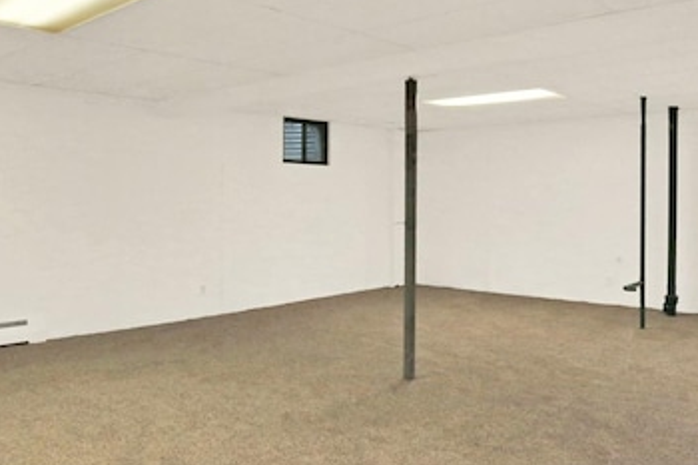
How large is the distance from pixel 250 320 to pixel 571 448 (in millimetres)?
4273

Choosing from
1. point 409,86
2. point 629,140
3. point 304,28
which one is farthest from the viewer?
point 629,140

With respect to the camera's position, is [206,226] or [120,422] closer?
[120,422]

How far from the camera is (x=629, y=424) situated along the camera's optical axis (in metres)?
4.15

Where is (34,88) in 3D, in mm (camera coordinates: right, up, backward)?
(-3092, 1408, -5845)

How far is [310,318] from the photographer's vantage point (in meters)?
7.41

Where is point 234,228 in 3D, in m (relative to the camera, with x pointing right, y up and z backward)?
(-1.44, 0.06, -7.73)

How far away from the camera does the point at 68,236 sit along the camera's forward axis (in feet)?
20.3

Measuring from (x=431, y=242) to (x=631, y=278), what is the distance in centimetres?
298

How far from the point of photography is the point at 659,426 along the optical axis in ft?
13.6

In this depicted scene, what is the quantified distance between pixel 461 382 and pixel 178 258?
144 inches

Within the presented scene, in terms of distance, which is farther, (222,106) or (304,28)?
(222,106)

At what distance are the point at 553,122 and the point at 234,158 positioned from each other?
451cm

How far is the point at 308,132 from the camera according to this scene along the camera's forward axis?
8.84 m

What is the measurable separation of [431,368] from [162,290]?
329 cm

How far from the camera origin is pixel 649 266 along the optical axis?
8.29m

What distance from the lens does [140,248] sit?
6794 mm

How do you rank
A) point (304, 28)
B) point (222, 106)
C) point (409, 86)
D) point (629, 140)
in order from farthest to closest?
point (629, 140)
point (222, 106)
point (409, 86)
point (304, 28)

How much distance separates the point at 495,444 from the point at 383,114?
516 cm

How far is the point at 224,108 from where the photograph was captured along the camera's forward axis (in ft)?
22.0

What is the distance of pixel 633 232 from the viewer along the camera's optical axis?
330 inches

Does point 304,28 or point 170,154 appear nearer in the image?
point 304,28

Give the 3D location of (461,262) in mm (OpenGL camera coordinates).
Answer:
(1720, -440, -9974)
